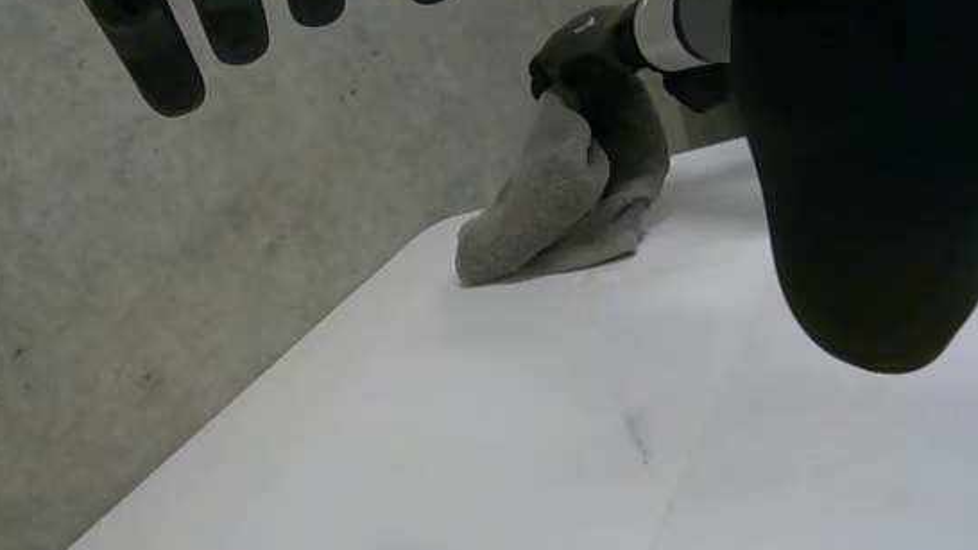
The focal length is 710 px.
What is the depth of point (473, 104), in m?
1.10
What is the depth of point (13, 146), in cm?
64.0
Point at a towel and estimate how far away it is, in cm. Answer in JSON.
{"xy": [588, 174], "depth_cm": 56.0}
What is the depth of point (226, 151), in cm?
79.3
